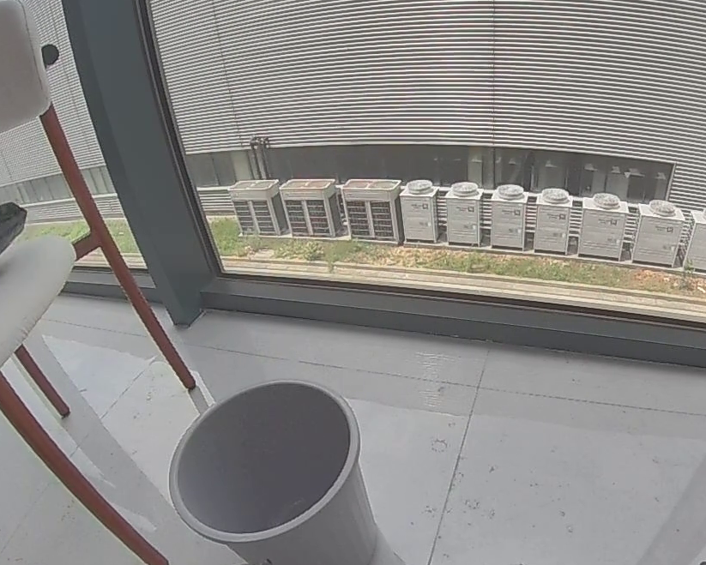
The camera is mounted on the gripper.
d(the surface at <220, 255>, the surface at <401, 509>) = 32.9 inches
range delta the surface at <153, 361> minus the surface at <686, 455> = 20.8 inches
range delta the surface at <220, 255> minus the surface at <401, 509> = 23.6 inches
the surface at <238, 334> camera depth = 43.3 inches
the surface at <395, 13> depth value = 28.2 inches
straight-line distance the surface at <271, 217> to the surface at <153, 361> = 17.5 inches
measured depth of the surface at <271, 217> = 42.2 inches
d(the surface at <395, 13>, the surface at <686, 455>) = 35.3 inches
